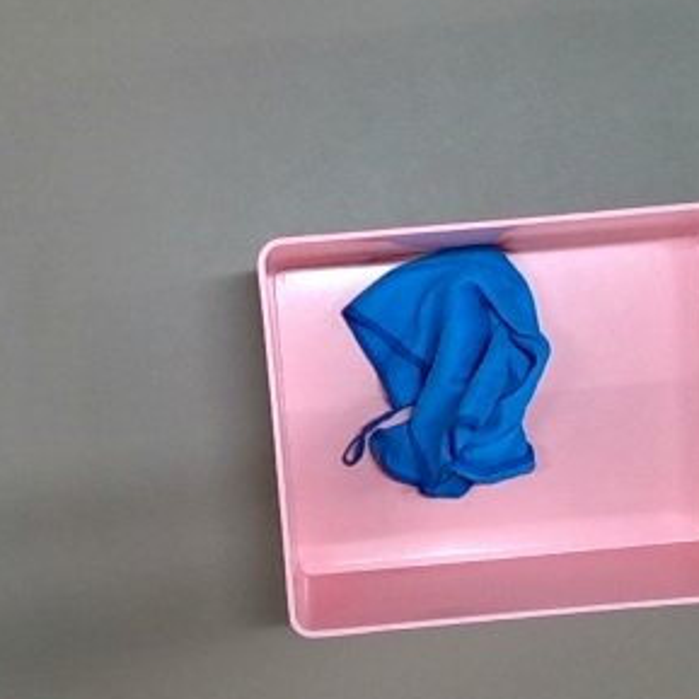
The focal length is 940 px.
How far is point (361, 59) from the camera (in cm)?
62.5
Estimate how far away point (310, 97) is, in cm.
62.9
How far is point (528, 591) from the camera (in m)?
0.614
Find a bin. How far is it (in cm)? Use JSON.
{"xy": [634, 400], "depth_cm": 65.1}
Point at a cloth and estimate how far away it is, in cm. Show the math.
Pixel: (455, 371)
Endpoints: (447, 250), (447, 499)
Span in pixels = 499 - 250 = 249 px
Actual span ~ 16.5 cm
Depth = focal length * actual span / span in pixels = 940 * 16.5 / 249 = 62.3 cm
